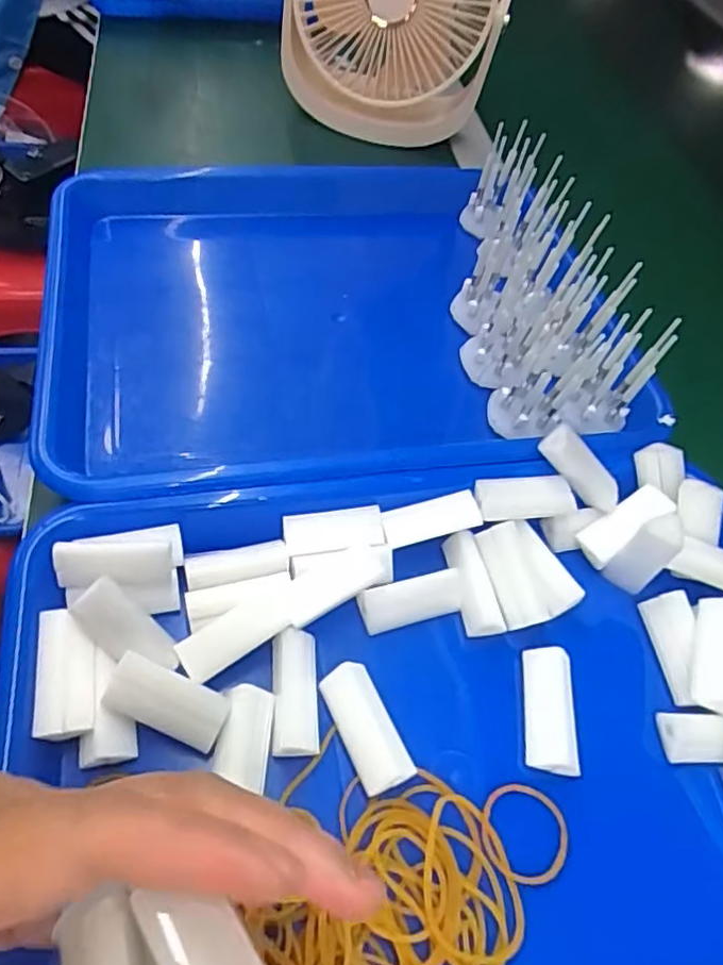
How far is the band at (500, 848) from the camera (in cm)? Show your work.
Edges: (525, 784), (525, 887)
True span ≈ 3.8 cm
Span in the image = 887 − 784 = 103 px
Focal length ≈ 650 px
Distance from the camera = focal length × true span ÷ span in the image = 650 × 3.8 ÷ 103 = 24.0 cm
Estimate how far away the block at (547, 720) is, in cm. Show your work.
Edges: (541, 647), (553, 774)
True span ≈ 5.2 cm
Span in the image = √((553 − 541)² + (774 − 647)²) = 128 px
Distance from the camera = focal length × true span ÷ span in the image = 650 × 5.2 ÷ 128 = 26.4 cm
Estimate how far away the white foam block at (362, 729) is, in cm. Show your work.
Edges: (333, 669), (394, 788)
True span ≈ 5.2 cm
Span in the image = √((394 − 333)² + (788 − 669)²) = 134 px
Distance from the camera = focal length × true span ÷ span in the image = 650 × 5.2 ÷ 134 = 25.2 cm
